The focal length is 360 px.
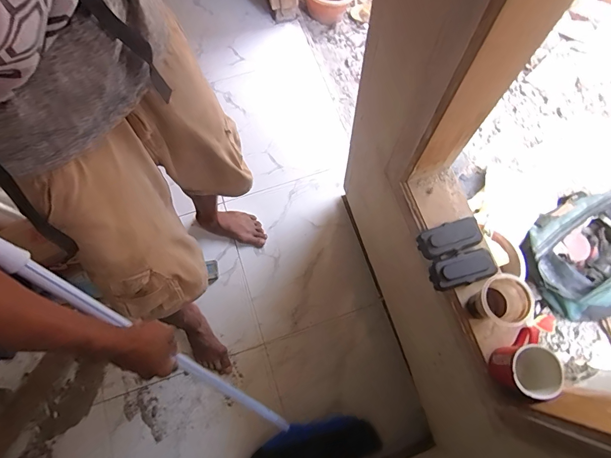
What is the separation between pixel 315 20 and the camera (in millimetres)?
1490

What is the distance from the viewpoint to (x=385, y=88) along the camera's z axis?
57.1 cm

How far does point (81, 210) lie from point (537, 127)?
152.2 cm

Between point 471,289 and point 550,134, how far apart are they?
1.12 m

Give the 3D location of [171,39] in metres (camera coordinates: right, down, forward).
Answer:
(-0.196, -0.279, 0.542)

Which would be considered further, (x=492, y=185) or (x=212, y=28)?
(x=212, y=28)

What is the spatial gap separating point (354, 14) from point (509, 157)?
0.87m

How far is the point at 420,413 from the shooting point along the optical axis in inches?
39.40

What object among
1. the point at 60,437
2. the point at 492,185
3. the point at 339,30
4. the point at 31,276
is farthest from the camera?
the point at 339,30

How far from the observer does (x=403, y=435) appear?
39.17 inches

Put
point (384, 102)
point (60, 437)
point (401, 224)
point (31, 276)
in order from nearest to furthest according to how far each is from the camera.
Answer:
point (31, 276), point (384, 102), point (401, 224), point (60, 437)

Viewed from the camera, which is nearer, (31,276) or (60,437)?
(31,276)

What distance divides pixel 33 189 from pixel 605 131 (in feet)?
5.84

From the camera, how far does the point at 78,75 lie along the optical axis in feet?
1.39

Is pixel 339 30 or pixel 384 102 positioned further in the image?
pixel 339 30

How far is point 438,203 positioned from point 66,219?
0.58 meters

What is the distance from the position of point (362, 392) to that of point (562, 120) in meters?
1.27

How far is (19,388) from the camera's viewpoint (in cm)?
109.0

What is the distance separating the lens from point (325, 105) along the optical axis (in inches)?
53.52

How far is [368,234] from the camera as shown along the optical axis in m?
1.00

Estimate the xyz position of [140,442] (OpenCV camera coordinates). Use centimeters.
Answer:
(-46.7, 60.8, 104.9)

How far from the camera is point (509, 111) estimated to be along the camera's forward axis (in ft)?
4.58

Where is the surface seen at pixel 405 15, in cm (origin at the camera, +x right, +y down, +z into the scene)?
(12.4, -26.2, 43.5)
